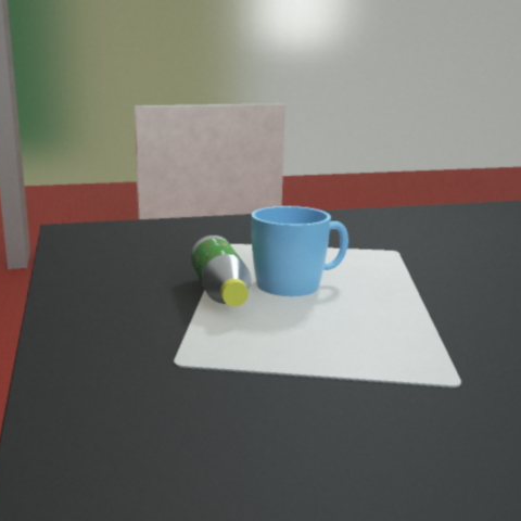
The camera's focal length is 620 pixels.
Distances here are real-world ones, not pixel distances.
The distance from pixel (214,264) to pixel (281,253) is 8.6 cm.
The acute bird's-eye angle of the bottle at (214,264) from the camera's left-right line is 75°.
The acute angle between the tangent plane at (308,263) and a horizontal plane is 85°.
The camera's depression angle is 18°.
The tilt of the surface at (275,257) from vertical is 4°.
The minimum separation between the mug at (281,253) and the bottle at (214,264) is 1.6 cm.
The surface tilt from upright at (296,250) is 3°.
